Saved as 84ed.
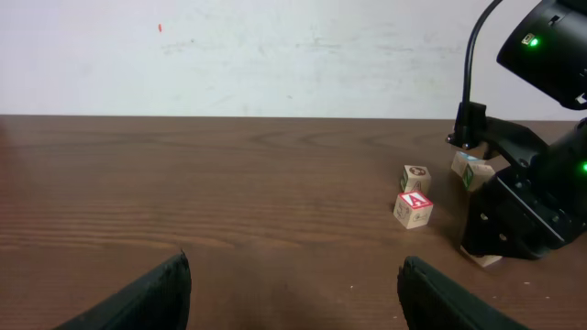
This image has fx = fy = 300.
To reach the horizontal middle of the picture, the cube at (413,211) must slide left.
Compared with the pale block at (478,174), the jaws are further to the left in the image.
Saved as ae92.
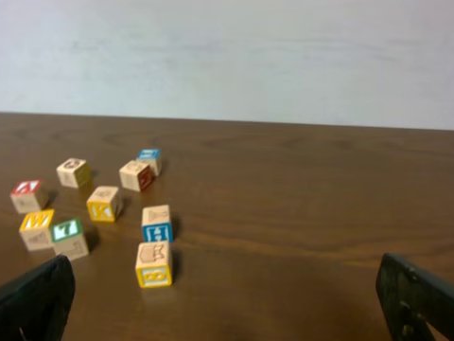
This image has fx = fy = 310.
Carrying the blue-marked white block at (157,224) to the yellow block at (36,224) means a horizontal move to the left in the frame.
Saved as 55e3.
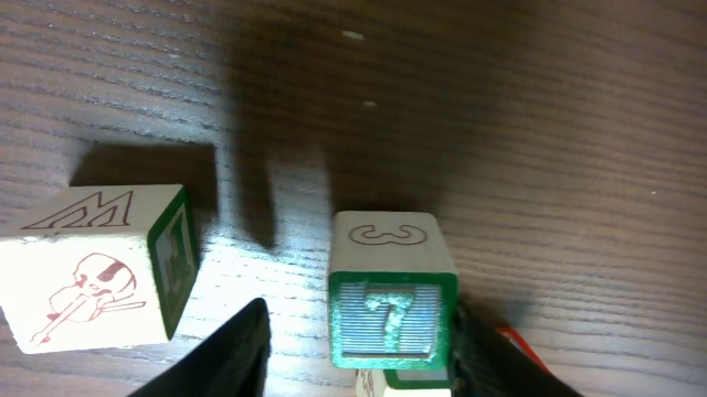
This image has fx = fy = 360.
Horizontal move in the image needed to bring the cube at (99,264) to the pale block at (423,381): right.
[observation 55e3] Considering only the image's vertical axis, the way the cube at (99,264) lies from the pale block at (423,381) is up.
